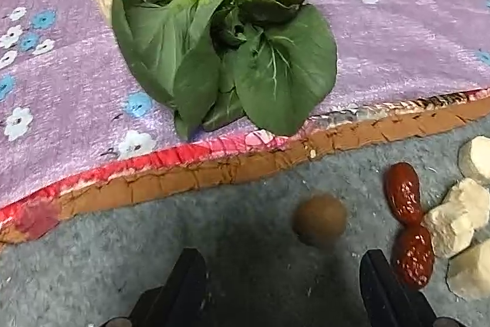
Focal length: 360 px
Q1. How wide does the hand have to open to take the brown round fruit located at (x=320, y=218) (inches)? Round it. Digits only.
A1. 1

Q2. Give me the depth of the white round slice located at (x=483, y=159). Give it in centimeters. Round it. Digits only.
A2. 17

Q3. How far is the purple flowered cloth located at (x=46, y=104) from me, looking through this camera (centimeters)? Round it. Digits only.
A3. 19

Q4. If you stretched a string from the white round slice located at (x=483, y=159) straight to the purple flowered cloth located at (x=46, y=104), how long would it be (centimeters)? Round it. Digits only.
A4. 26

